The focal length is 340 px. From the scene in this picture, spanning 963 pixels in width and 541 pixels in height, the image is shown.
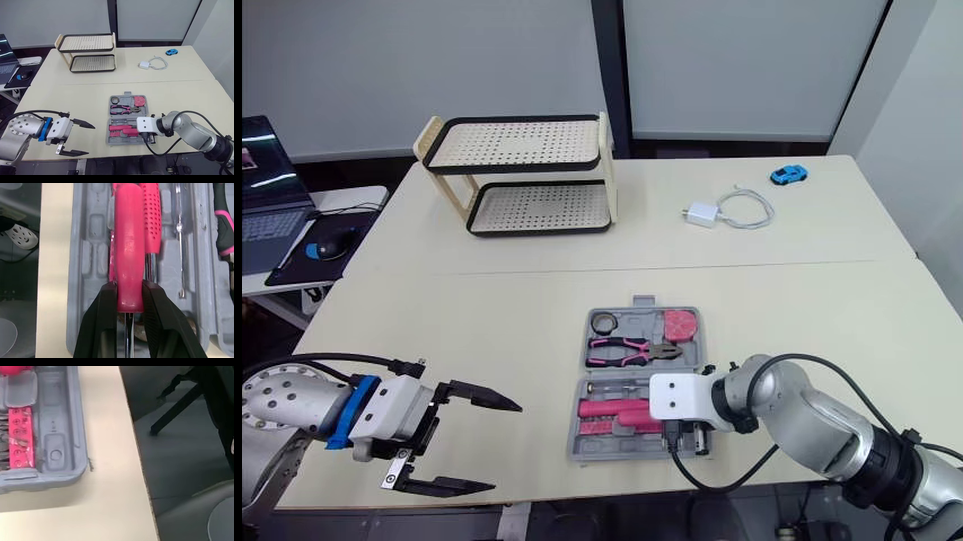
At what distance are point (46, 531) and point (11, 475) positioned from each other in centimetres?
4.3

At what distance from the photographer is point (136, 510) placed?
23.1cm

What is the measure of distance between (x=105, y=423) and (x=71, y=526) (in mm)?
79

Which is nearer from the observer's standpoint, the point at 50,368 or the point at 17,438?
the point at 17,438

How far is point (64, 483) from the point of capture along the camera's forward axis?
21.6cm

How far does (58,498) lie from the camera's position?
0.748 ft

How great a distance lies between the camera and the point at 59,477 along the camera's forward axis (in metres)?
0.210

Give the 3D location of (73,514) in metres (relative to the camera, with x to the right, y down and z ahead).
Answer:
(-0.028, 0.039, 0.225)

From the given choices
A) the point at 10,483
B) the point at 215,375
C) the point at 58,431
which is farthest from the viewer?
the point at 215,375

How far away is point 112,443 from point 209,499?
121 millimetres

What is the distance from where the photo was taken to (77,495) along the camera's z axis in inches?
9.07

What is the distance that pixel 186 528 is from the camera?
0.329m

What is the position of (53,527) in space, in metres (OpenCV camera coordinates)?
(-0.040, 0.047, 0.221)

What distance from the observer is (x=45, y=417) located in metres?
0.241

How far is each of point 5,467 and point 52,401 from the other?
6.0cm

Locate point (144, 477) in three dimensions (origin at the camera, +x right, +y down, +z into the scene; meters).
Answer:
(0.019, 0.016, 0.241)

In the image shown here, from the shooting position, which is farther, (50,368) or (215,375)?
(215,375)

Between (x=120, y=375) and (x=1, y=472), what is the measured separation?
0.126 meters

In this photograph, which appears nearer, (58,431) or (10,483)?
(10,483)

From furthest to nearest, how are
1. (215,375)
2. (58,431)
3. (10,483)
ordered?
(215,375) → (58,431) → (10,483)

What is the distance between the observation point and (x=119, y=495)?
234 mm

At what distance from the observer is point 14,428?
0.224m

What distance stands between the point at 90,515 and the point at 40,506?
0.108 feet
